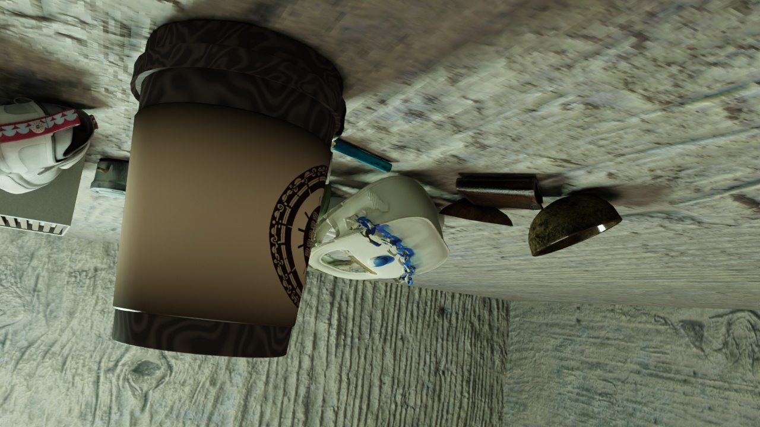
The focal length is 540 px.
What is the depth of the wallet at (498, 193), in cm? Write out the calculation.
Opposite edges: (456, 191), (540, 192)
True size parallel to the image plane ≈ 11.0 cm
Size in the image = √((540 - 456)² + (192 - 191)²) = 84 px
Distance = focal length × true size / size in the image = 540 × 11.0 / 84 = 70.7 cm
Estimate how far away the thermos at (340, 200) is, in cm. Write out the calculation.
Opposite edges: (329, 204), (445, 218)
True size parallel to the image plane ≈ 18.4 cm
Size in the image = √((445 - 329)² + (218 - 204)²) = 117 px
Distance = focal length × true size / size in the image = 540 × 18.4 / 117 = 84.9 cm
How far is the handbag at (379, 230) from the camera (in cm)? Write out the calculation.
Opposite edges: (310, 250), (448, 250)
True size parallel to the image plane ≈ 19.7 cm
Size in the image = 448 - 310 = 138 px
Distance = focal length × true size / size in the image = 540 × 19.7 / 138 = 77.1 cm
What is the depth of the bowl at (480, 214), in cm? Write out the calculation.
Opposite edges: (441, 210), (512, 223)
True size parallel to the image plane ≈ 11.0 cm
Size in the image = √((512 - 441)² + (223 - 210)²) = 72 px
Distance = focal length × true size / size in the image = 540 × 11.0 / 72 = 82.5 cm
